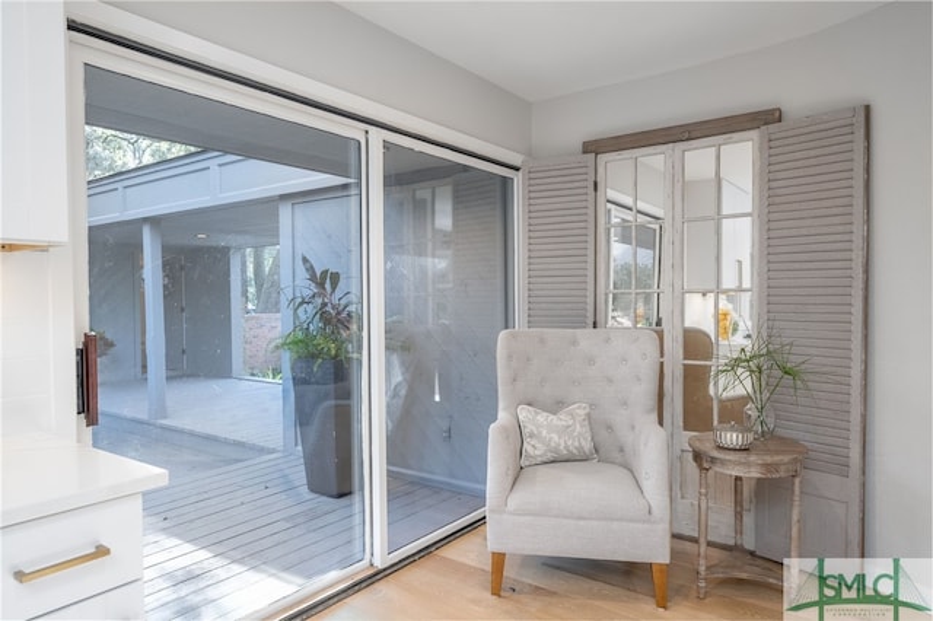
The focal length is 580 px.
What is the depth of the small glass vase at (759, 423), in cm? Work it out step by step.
Endpoints: (755, 407), (755, 438)
Actual size ≈ 13.5 cm
Size in pixels = 438 - 407 = 31 px
Depth = focal length · actual size / size in pixels = 580 · 13.5 / 31 = 252.6 cm
